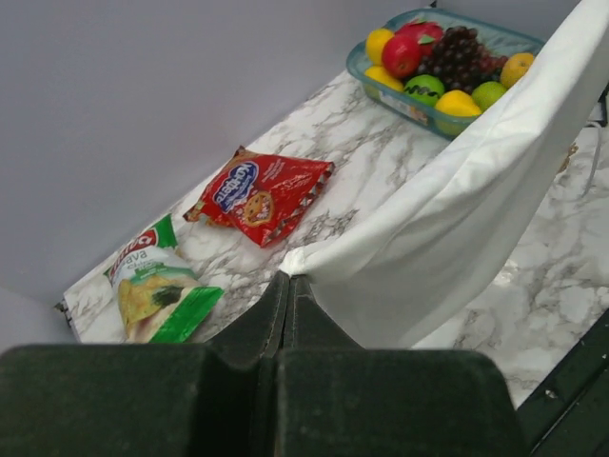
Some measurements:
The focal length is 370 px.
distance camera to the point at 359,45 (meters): 0.811
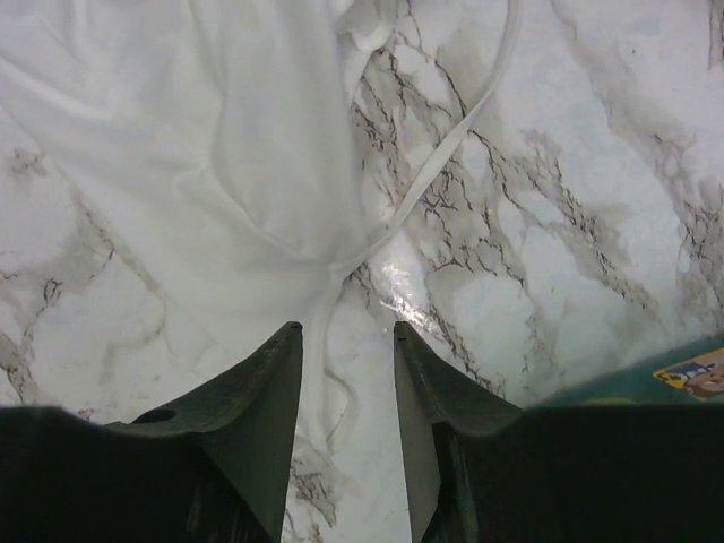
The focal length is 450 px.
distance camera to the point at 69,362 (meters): 0.229
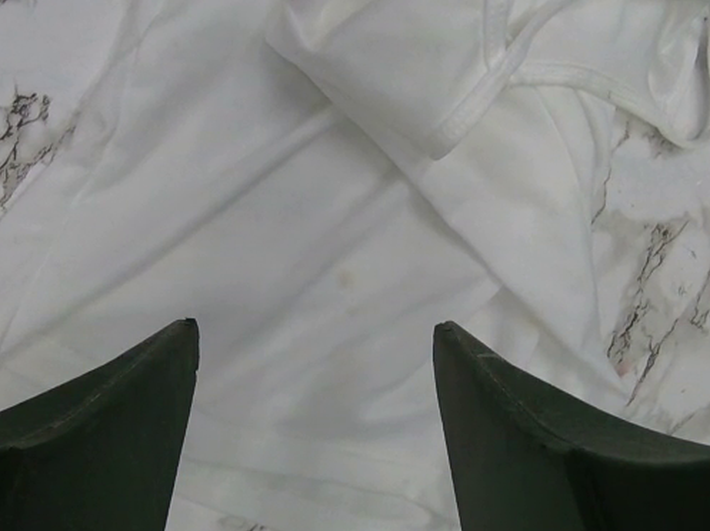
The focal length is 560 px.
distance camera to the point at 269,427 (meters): 0.225
